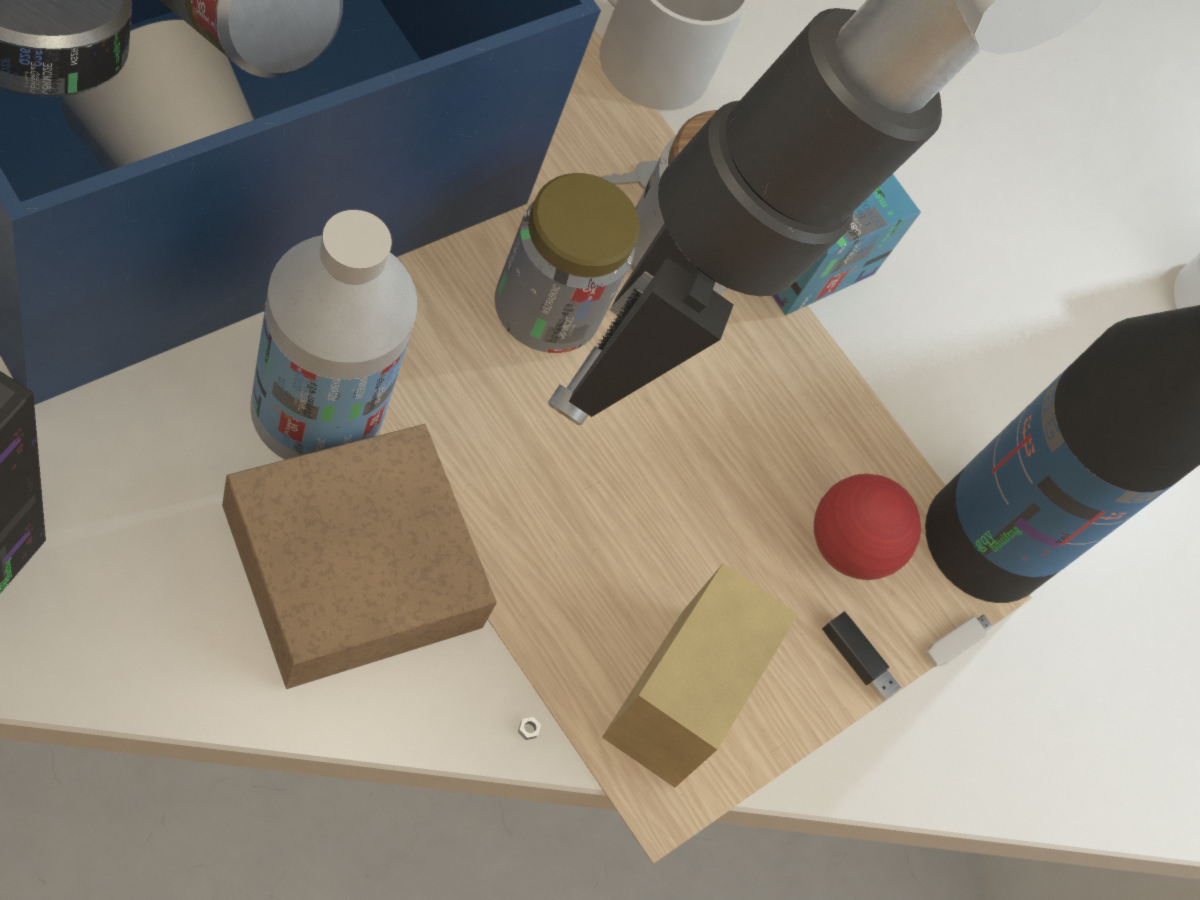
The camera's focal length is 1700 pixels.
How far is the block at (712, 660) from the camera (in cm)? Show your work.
True size ≈ 10.5 cm
Edges: (645, 766), (759, 587)
Size in pixels = √((759 - 645)² + (766 - 587)²) = 212 px
Depth = focal length × true size / size in pixels = 1700 × 10.5 / 212 = 84.2 cm
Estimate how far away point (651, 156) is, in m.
1.015
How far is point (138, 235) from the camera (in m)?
0.767
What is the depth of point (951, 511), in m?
0.919
